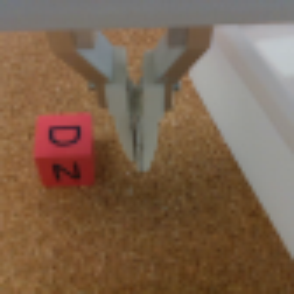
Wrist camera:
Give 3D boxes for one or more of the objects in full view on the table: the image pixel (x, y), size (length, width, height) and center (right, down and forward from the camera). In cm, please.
- red letter cube: [64, 145], [3.5, 3.5, 3.7], [-5.3, 0.3, 24.5] cm

